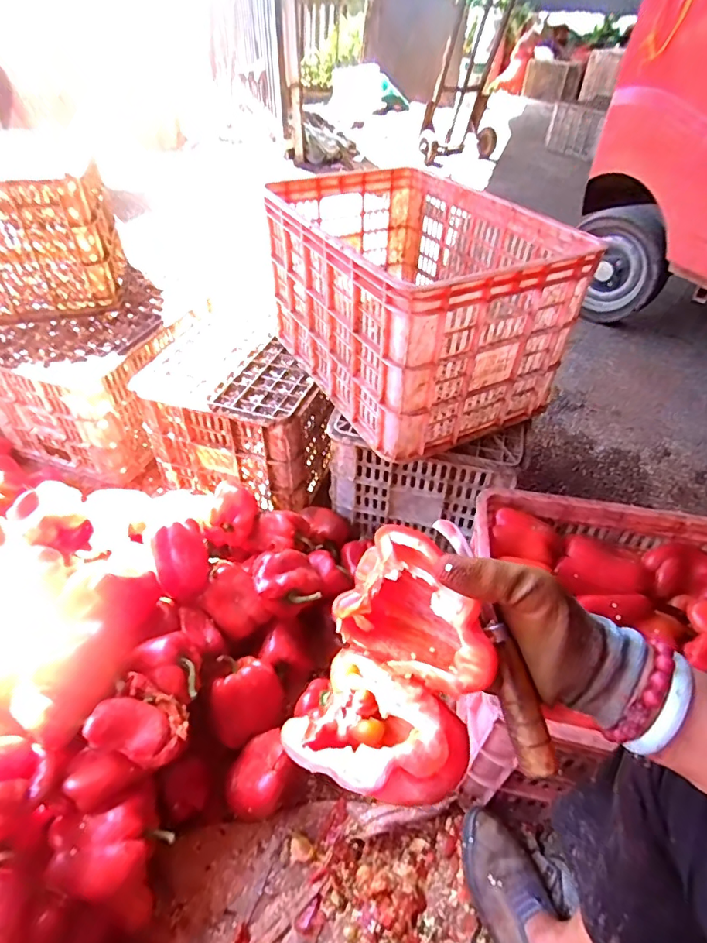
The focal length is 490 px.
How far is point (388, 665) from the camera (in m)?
0.304
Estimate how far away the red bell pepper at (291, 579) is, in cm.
79.7
